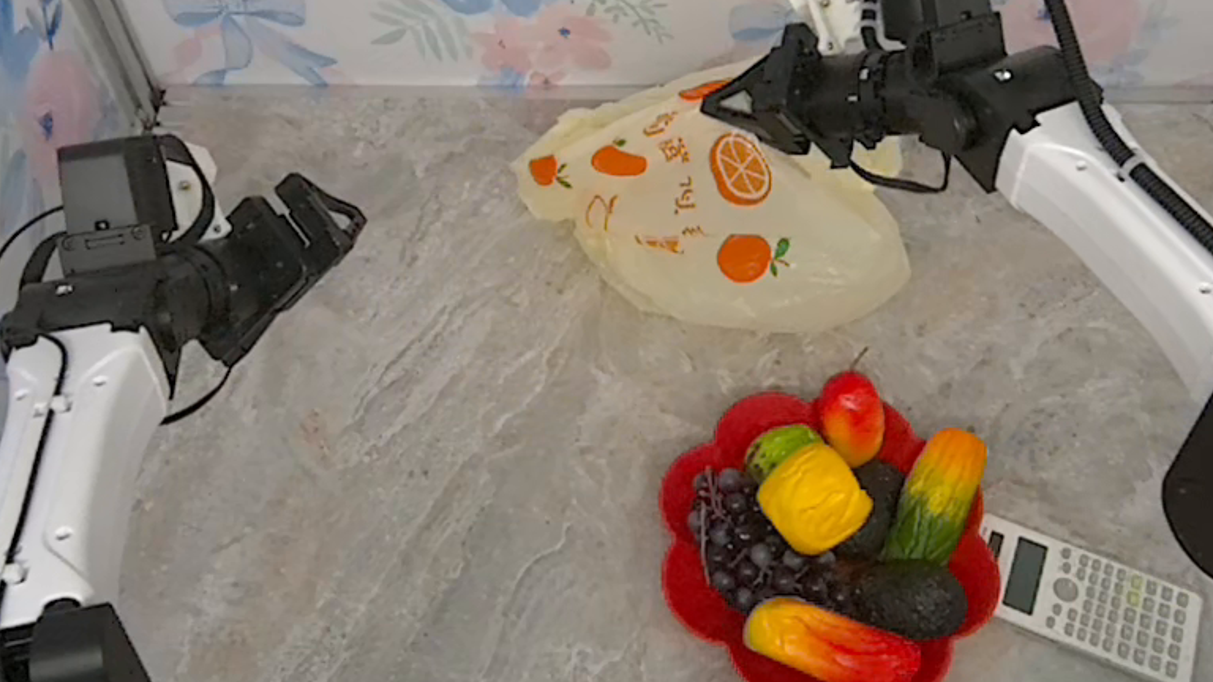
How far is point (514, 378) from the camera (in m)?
1.029
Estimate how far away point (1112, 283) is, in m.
0.623
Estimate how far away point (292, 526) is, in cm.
93.8
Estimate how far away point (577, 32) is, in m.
1.235
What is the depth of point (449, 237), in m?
1.128
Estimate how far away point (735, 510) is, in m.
0.888
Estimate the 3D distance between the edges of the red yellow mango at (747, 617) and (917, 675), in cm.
12.2
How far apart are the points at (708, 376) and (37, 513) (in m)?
0.632
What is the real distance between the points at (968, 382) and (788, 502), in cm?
26.9
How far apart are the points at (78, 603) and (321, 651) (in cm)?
46.1
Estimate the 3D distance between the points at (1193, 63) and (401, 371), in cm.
89.4
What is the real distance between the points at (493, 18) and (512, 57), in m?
0.055
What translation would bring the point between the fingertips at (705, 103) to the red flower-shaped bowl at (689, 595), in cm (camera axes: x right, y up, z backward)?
-1.2, -36.3, 1.4
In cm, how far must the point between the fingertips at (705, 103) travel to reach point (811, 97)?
10.7
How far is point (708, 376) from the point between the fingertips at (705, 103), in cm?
27.2
